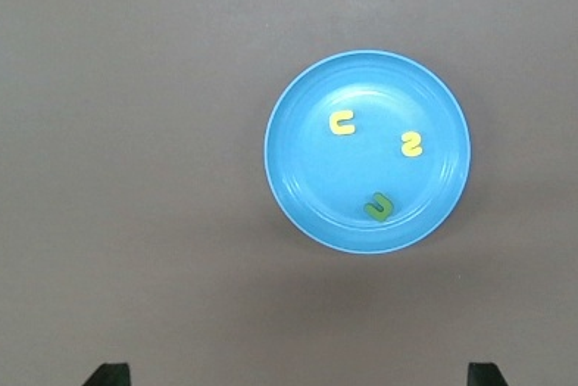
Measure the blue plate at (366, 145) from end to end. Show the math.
Actual span ≈ 19.6 cm
Opposite edges: (265, 151), (469, 151)
Span in pixels = 469 - 265 = 204 px
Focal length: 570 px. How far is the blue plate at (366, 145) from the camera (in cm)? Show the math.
Distance = focal length × actual span / span in pixels = 570 × 19.6 / 204 = 54.8 cm
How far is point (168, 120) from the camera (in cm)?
57.7
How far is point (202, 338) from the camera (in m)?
0.61
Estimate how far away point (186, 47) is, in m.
0.57
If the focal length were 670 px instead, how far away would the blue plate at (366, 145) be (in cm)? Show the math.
Distance = focal length × actual span / span in pixels = 670 × 19.6 / 204 = 64.4 cm
